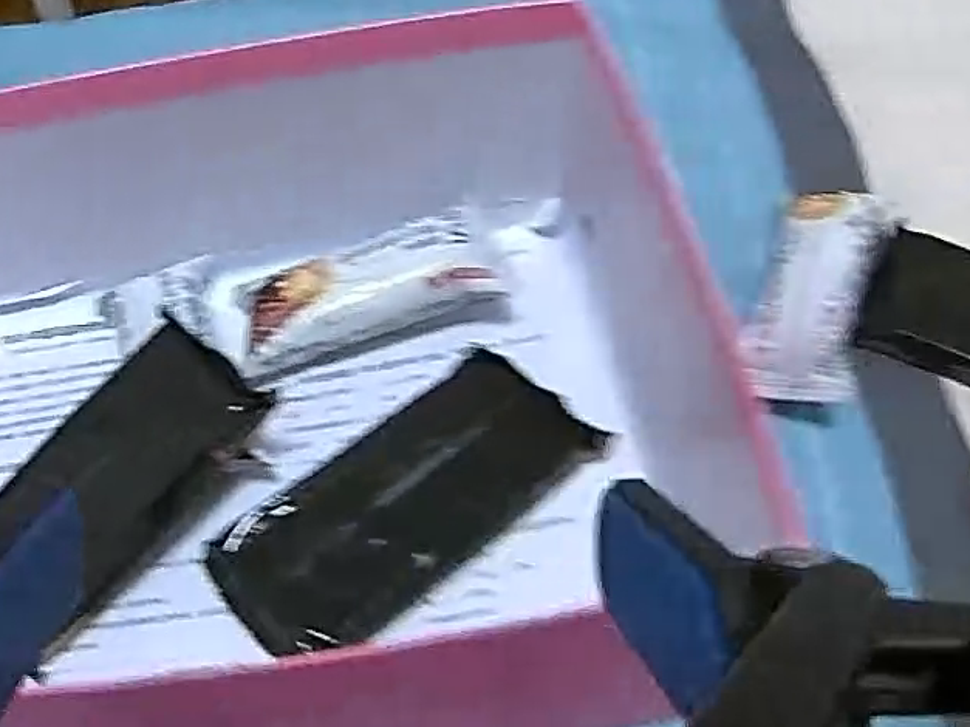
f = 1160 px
What would the black packet seen at column 410, row 501 measure tip to tip? Answer in inches. Use a full sentence.
Lengthwise, the black packet seen at column 410, row 501 comes in at around 5.0 inches.
Now find how far the pink box seen at column 333, row 138 is from the black packet seen at column 410, row 501. Answer in inches. Use a full sentence.
The black packet seen at column 410, row 501 and the pink box seen at column 333, row 138 sit about 5.1 inches from each other.
Give the depth of the black packet seen at column 410, row 501 relative to the camera. Answer in inches. Use a full sentence.
The depth of the black packet seen at column 410, row 501 is 14.5 inches.
